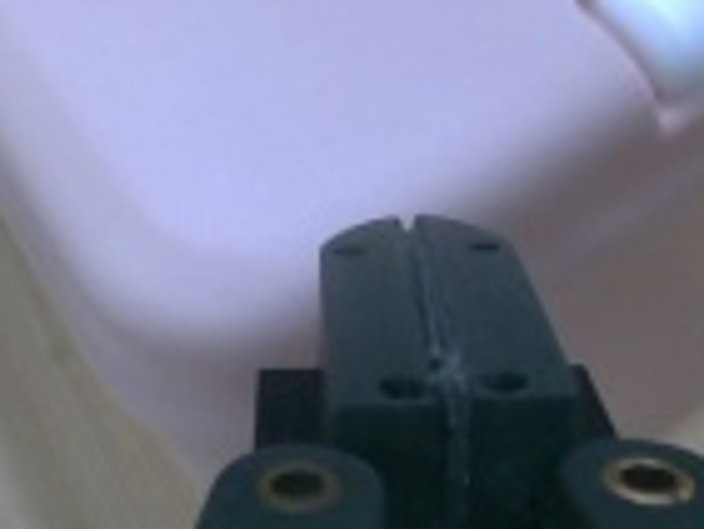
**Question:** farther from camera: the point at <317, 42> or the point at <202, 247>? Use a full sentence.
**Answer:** Measured from the camera, the farther of the point at <317, 42> and the point at <202, 247> is the point at <317, 42>.

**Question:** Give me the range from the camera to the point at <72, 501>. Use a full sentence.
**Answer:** The estimated depth of the point at <72, 501> from the camera is 27cm.

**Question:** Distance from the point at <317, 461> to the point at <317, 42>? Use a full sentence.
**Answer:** The point at <317, 461> lies at a distance from the point at <317, 42> of about 7cm.

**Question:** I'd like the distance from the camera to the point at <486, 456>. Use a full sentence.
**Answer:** Along the camera's viewing axis, the point at <486, 456> is 8cm out.

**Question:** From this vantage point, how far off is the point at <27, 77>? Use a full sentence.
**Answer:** The camera's distance to the point at <27, 77> comes out to 14cm.

